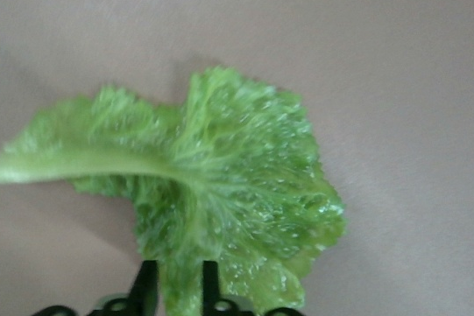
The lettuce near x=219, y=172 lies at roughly 16.6 cm from the camera.
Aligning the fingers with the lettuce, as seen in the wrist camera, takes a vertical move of 5.8 cm up.
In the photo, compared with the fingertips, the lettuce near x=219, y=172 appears higher.
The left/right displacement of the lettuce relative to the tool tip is 2.0 cm to the right.
